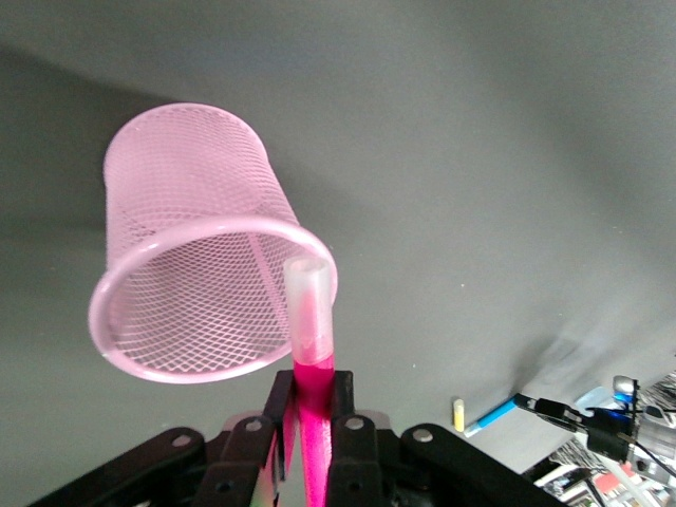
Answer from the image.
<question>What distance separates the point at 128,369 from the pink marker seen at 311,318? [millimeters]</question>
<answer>75 mm</answer>
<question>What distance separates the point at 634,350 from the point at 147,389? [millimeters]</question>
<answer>988 mm</answer>
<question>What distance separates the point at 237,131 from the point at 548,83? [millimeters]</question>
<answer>208 mm</answer>
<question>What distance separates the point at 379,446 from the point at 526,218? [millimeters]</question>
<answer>308 mm</answer>
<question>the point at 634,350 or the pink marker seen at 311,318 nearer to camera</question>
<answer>The pink marker seen at 311,318</answer>
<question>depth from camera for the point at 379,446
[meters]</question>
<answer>0.114 m</answer>
